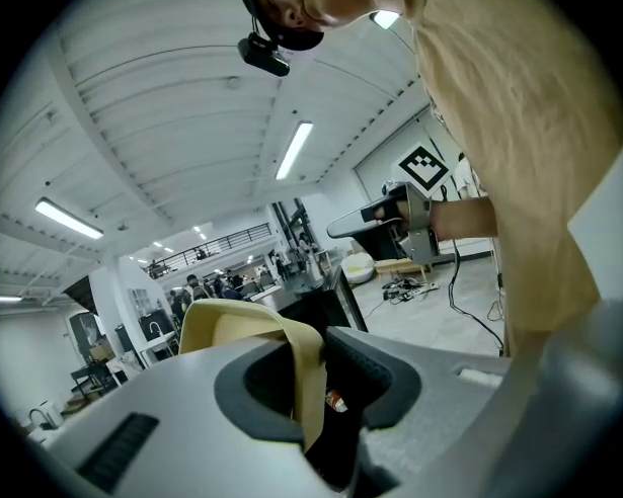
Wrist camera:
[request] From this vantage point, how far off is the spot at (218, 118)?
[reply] 1.263 meters
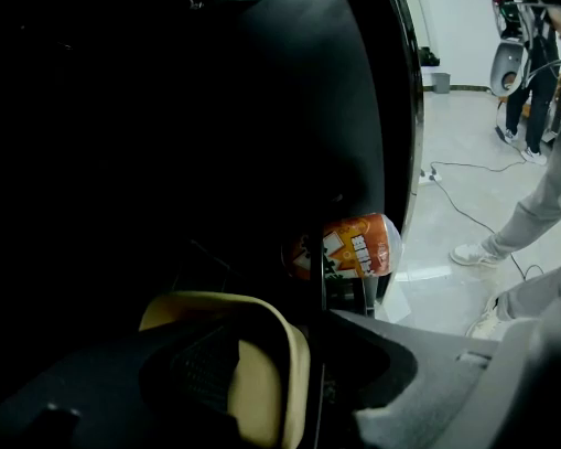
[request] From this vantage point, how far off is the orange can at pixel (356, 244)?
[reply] 0.149 meters
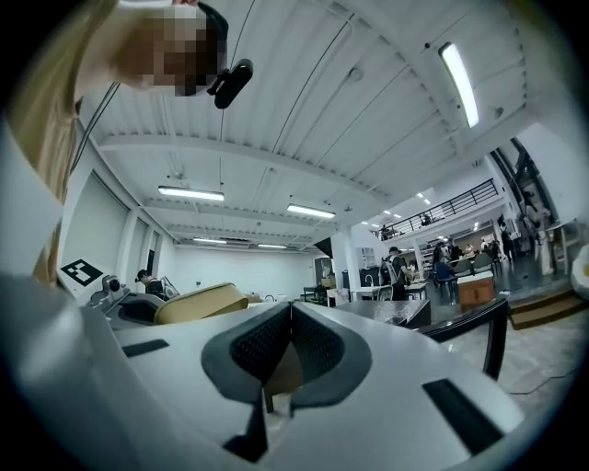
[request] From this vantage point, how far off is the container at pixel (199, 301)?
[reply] 0.171 meters
